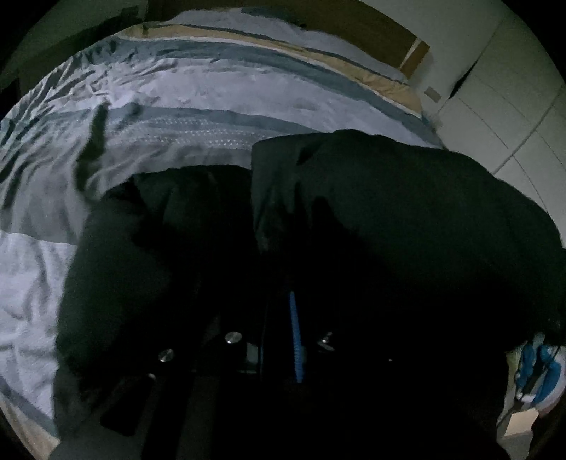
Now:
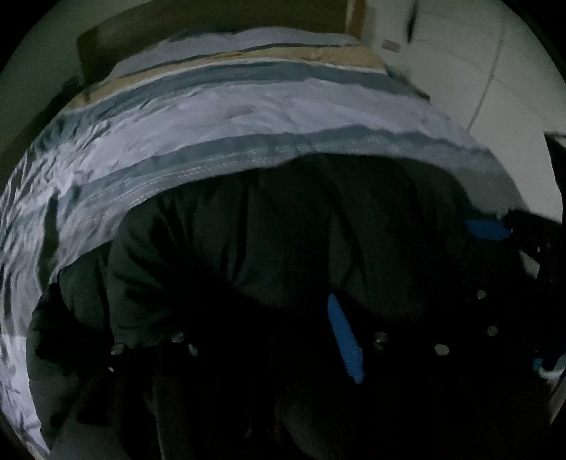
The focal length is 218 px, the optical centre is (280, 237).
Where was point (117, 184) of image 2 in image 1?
[190, 120]
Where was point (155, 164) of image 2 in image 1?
[232, 118]
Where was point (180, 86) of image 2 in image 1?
[249, 58]
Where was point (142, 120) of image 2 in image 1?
[212, 73]
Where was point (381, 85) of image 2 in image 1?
[415, 129]
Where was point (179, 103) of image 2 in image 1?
[251, 74]
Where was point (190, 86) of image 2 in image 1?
[259, 62]
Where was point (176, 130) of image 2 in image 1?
[251, 97]
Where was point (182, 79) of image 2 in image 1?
[249, 52]
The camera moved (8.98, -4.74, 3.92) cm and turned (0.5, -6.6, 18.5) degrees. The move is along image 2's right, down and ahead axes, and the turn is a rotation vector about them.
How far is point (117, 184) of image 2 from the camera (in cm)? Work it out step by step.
In image 1: (190, 120)
Lens distortion: too large to triangulate
Depth by eye: about 24.9 cm
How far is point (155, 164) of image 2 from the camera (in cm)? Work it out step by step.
In image 1: (232, 118)
Lens distortion: too large to triangulate
Depth by eye: about 27.0 cm
